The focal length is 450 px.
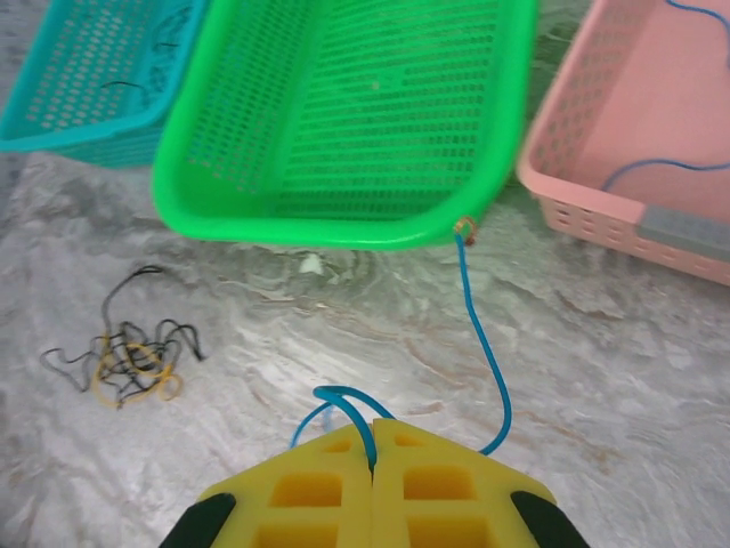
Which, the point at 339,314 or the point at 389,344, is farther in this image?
the point at 339,314

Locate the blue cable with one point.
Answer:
[491,354]

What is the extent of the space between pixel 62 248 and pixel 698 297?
62.0cm

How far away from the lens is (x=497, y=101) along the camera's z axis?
9.16 inches

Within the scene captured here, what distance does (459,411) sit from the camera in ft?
0.932

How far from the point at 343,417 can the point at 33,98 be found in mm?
479

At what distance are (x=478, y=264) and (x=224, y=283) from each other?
0.743 ft

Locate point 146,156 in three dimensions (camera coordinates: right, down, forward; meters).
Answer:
(-0.232, -0.124, 0.467)

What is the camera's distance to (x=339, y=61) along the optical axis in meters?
0.424

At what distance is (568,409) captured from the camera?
25.9cm

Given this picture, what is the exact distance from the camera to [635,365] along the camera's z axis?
0.252 meters

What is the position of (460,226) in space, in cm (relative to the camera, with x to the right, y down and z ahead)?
(4.7, -2.4, 22.4)

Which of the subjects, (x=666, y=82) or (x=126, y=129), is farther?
(x=126, y=129)

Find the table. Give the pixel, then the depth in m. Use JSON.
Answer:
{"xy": [639, 377], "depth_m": 0.249}

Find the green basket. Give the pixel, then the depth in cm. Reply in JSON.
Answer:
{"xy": [342, 234], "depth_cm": 24.6}

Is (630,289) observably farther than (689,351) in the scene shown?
Yes

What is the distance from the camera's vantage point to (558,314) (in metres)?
0.278

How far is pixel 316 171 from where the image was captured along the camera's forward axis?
391 millimetres

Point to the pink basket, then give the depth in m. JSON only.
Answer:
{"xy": [593, 206], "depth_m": 0.208}

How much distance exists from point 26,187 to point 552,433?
70.9 centimetres

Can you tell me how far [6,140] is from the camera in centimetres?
43.9
